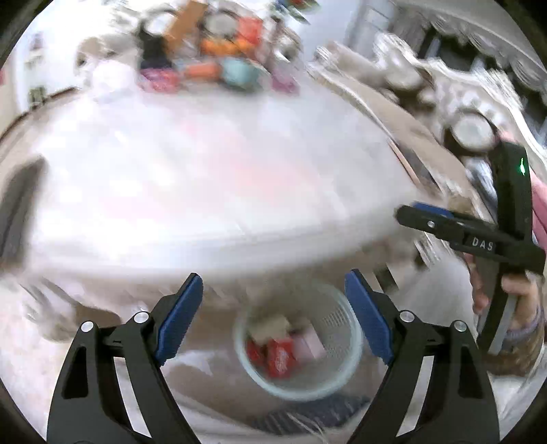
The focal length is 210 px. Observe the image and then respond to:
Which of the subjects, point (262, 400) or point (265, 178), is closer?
point (265, 178)

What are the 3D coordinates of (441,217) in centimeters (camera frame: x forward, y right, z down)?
(13.3, 13.9, -0.3)

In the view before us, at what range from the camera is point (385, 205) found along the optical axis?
22.8cm

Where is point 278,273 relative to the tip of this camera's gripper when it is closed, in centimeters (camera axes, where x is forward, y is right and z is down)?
(2.8, 0.5, 0.5)

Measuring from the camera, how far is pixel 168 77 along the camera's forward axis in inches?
11.72

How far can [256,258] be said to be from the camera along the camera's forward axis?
0.500 ft

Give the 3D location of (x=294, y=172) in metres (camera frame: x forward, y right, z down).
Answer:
(0.221, 0.023, -0.052)

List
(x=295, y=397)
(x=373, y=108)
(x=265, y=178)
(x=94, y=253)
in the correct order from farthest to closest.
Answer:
(x=373, y=108)
(x=295, y=397)
(x=265, y=178)
(x=94, y=253)

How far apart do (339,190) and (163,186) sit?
6.98 inches

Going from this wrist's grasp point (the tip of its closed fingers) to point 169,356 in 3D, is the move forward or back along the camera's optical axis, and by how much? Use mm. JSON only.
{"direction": "back", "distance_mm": 70}

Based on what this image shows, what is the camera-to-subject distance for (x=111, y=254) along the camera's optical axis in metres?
0.118

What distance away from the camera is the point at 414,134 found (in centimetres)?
76.2

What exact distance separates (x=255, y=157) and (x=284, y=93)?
317 mm

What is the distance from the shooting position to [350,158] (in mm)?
281

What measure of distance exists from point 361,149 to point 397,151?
3.88 inches

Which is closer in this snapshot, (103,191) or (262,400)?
(103,191)

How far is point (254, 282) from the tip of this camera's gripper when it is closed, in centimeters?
2.9

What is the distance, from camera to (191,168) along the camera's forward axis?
0.190 meters

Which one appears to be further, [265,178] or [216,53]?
[216,53]

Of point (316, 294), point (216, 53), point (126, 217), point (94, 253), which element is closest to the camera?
point (94, 253)

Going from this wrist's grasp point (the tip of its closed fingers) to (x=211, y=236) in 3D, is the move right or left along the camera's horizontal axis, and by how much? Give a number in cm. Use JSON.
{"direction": "left", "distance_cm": 4.5}

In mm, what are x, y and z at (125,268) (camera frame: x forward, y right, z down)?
(121, -106, 34)

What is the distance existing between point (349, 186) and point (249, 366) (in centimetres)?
32.0

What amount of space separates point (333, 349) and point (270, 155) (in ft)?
1.400

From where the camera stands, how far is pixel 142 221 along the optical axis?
139 millimetres

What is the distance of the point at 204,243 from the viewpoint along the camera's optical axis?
14.4cm

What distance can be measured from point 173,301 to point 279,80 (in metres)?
0.506
